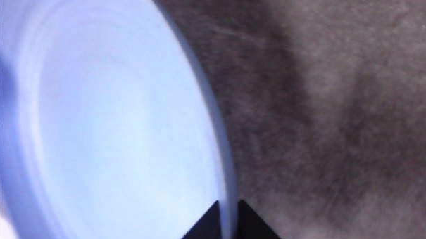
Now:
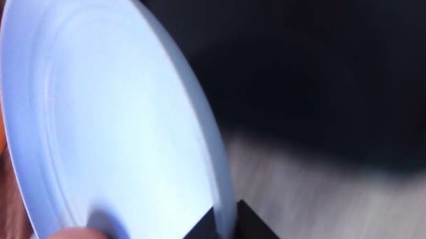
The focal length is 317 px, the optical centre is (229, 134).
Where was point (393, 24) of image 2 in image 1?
out of view
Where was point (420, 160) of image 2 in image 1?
out of view
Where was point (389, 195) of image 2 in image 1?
out of view
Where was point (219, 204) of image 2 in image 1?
moved
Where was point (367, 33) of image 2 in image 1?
out of view
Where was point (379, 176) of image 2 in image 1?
out of view
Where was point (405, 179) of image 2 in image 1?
out of view
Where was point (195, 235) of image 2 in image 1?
on the gripper
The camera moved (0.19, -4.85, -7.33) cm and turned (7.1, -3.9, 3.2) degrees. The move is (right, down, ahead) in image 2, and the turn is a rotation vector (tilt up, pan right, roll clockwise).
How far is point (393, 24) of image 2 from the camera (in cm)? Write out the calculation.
In image 1: out of view, so can't triangulate
Depth by eye ≈ 14.0 cm
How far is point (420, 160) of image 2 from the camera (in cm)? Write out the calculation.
In image 1: out of view, so can't triangulate
Depth by eye ≈ 13.8 cm
